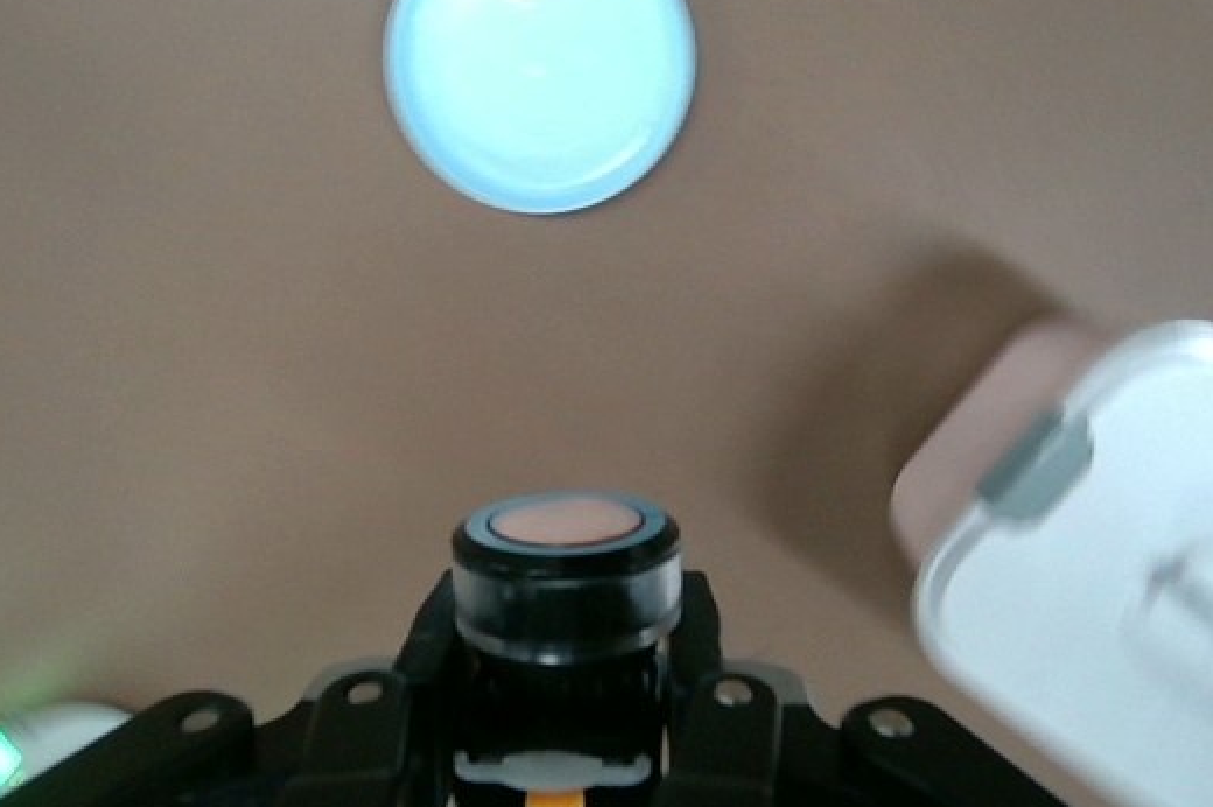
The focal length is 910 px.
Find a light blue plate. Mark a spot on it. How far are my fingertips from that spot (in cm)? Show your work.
Where the fingertips would meet: at (571, 652), depth ~ 16.4 cm
Light blue plate: at (540, 54), depth ~ 57.1 cm
Forward = object depth - fingertip depth = 57.1 - 16.4 = 40.7 cm
Right of the fingertips ~ -4.5 cm
Down from the fingertips ~ -22.4 cm
Distance = sqrt(forward**2 + right**2 + down**2) = sqrt(40.7**2 + (-4.5)**2 + (-22.4)**2) = 46.7 cm
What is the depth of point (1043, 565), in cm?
49.8
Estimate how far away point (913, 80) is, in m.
0.587
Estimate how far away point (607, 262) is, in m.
0.607
